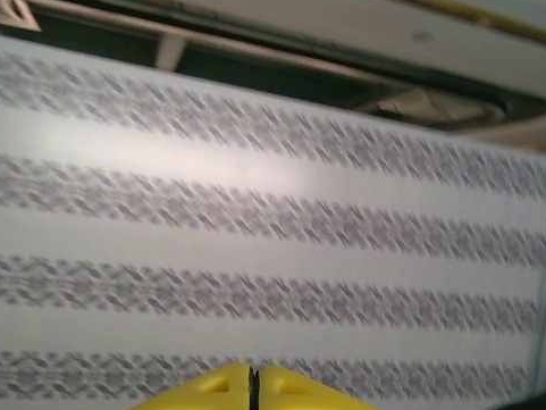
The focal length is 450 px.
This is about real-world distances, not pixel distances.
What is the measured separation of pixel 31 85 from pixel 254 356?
520 millimetres

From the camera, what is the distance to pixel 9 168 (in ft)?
1.928

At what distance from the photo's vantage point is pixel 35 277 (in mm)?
602

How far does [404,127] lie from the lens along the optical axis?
798mm

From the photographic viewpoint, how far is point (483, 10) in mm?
2779

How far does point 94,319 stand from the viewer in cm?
63.1

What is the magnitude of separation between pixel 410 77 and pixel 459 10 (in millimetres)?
906

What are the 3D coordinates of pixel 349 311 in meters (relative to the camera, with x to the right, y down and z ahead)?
(0.131, 0.185, 0.773)

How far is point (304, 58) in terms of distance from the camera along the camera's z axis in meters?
3.568

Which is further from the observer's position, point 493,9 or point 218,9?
point 218,9

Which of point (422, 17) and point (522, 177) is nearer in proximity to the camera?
point (522, 177)

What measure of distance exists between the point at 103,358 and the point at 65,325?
0.075 m

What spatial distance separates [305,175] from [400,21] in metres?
2.605

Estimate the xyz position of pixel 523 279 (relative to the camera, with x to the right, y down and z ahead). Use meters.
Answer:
(0.495, 0.148, 0.893)

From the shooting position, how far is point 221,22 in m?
3.344

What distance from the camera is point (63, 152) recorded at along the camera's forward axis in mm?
611

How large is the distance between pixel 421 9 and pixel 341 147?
2.435 metres

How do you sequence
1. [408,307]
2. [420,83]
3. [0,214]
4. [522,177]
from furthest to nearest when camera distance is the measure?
[420,83], [522,177], [408,307], [0,214]

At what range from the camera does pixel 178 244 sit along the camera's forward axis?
671 millimetres

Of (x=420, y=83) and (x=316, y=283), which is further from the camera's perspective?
(x=420, y=83)

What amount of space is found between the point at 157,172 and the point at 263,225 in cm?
18.6

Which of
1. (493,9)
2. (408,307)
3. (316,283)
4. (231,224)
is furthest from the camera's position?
(493,9)

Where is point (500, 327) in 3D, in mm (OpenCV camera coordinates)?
(445, 241, 881)
